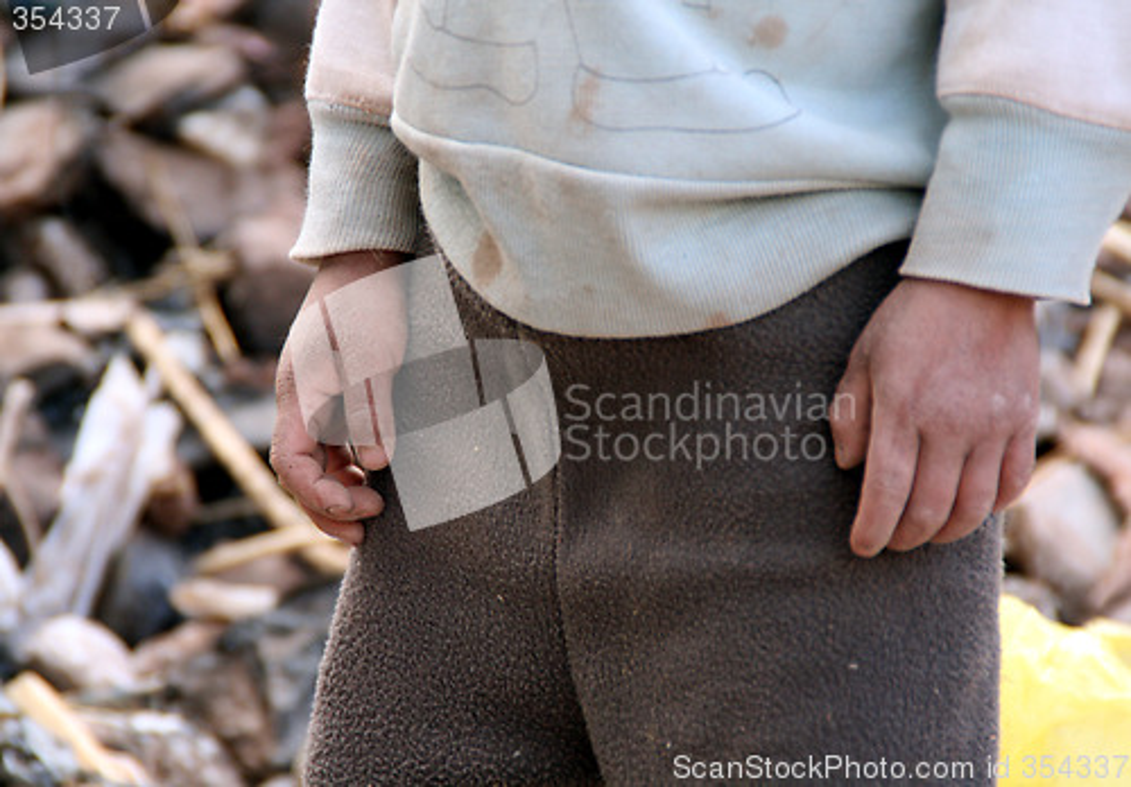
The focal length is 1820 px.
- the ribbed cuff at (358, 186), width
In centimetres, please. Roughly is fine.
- 6 cm
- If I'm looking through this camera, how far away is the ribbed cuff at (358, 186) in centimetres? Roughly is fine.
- 80 cm
